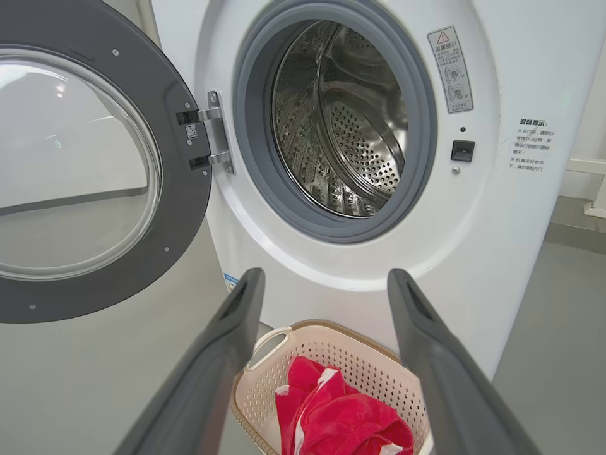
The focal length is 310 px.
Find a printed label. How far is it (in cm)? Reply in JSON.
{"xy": [449, 57], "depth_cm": 31.7}
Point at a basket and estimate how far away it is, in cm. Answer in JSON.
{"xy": [320, 340], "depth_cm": 61.9}
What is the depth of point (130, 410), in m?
0.631
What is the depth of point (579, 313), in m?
0.777
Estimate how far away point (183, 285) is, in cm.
100.6
